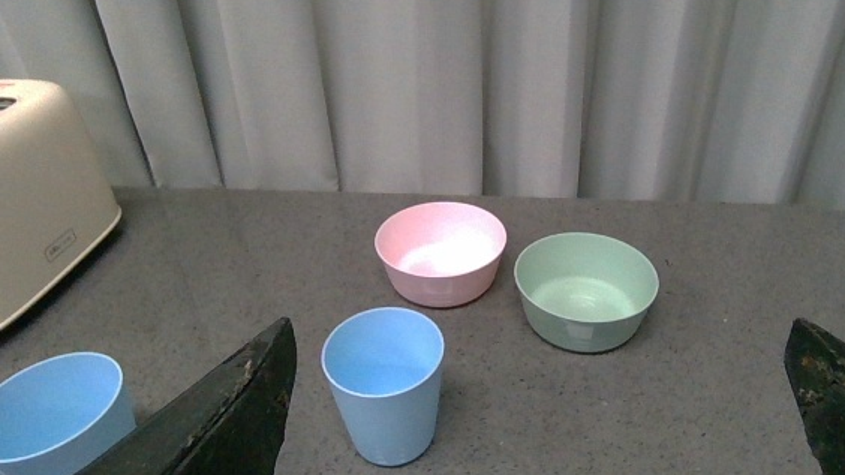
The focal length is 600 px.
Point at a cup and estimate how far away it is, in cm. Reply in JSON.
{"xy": [381, 358], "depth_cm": 41.3}
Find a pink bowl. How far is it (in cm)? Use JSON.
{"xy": [438, 249], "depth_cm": 59.8}
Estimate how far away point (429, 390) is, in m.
0.365
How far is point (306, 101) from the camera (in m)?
0.655
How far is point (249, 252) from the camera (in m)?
0.608
